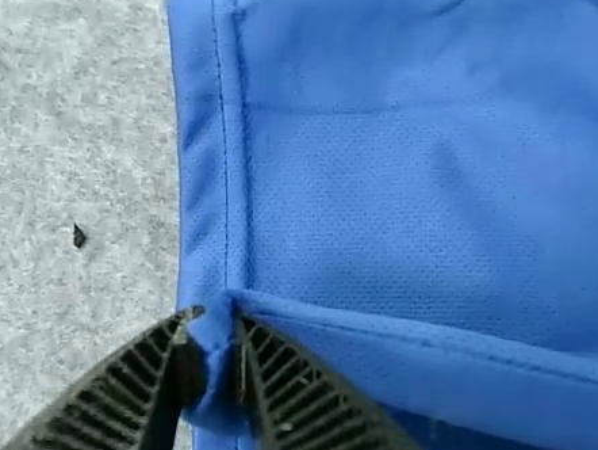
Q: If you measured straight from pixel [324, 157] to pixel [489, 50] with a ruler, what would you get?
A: About 1.8 inches apart.
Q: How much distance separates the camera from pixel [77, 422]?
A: That's 3.5 inches.
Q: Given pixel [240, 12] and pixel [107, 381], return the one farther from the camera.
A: Farther: pixel [240, 12]
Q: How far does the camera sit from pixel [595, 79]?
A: The camera is 5.9 inches from pixel [595, 79].
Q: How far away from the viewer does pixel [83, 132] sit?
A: Close to 6.8 inches.
